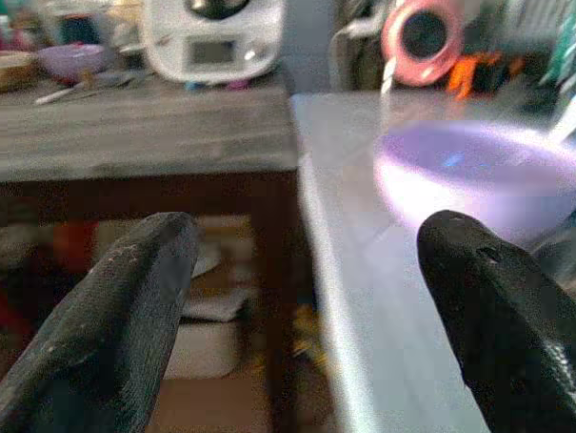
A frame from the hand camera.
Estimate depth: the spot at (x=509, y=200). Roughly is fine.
around 21 cm

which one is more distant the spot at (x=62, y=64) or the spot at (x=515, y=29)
the spot at (x=62, y=64)

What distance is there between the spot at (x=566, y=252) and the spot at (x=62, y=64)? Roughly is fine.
around 96 cm

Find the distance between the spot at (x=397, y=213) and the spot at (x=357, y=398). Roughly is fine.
around 14 cm

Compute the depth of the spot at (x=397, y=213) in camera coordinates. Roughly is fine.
around 28 cm

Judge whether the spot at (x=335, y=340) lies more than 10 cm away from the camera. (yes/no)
yes

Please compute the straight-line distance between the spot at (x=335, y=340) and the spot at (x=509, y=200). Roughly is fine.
around 12 cm

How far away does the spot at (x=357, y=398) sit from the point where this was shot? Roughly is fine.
around 18 cm

